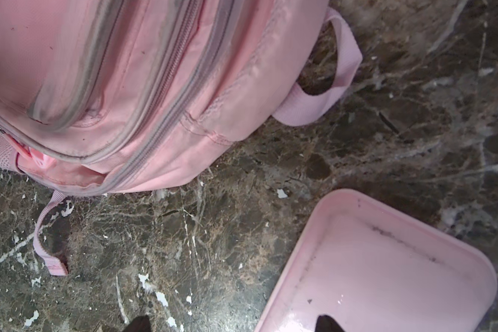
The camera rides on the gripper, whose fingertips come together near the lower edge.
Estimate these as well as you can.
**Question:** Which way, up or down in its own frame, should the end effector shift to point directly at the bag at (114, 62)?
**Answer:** Up.

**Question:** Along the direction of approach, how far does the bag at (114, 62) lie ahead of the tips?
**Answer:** Roughly 11.5 centimetres.

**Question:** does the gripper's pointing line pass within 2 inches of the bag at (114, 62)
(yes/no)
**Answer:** no

